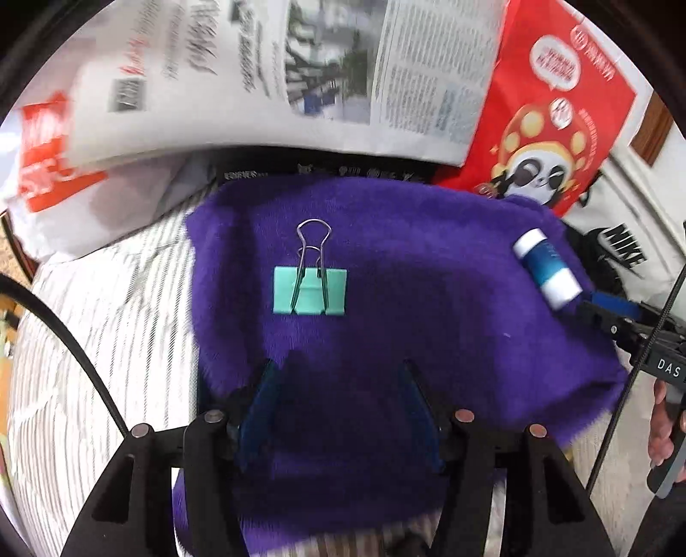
Compute the norm of the vector from the mint-green binder clip near (310, 296) to the bottle near (547, 268). Round it. 22 cm
Ranking pixel (455, 343) and the bottle near (547, 268) by distance from the camera, which comes out farther? the bottle near (547, 268)
Can you measure the purple plush cloth near (407, 308) to pixel (304, 324)? Round it. 7 cm
